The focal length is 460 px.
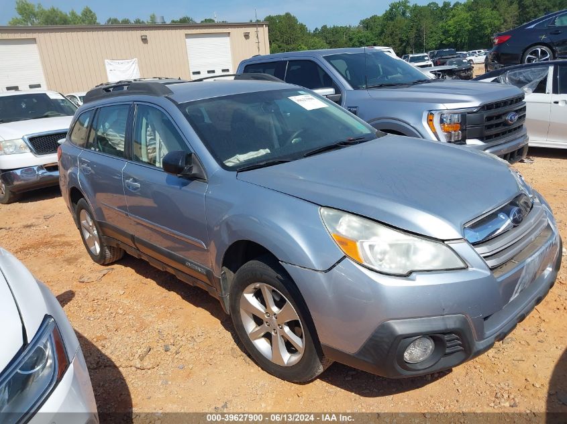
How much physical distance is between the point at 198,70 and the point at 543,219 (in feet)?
91.7

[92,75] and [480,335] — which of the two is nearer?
[480,335]

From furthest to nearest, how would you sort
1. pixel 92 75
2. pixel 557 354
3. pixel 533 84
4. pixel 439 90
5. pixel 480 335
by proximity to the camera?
pixel 92 75 → pixel 533 84 → pixel 439 90 → pixel 557 354 → pixel 480 335

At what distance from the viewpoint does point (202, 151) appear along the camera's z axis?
3.06 m

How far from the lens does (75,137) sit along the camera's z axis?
16.1ft

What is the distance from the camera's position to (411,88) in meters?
5.77

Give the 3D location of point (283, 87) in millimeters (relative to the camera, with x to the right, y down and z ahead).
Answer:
(0, -1069, 3939)

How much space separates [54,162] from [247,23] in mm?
24419

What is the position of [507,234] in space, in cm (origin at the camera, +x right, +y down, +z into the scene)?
(118, 12, 242)

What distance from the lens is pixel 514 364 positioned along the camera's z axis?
2.78 meters

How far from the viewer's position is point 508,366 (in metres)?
2.76

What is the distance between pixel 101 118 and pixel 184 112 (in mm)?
1521

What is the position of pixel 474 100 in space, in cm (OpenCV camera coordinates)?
(218, -128, 527)

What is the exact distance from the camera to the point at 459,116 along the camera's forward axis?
5.23 m

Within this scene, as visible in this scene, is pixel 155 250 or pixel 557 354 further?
pixel 155 250

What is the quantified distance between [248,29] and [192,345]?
96.9ft

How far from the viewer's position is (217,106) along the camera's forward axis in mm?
3418

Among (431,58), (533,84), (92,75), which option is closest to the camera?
(533,84)

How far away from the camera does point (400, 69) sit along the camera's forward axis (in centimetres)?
676

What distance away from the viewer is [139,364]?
319 centimetres

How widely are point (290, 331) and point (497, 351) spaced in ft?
4.47

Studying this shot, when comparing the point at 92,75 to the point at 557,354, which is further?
the point at 92,75

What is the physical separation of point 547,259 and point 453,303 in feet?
2.98
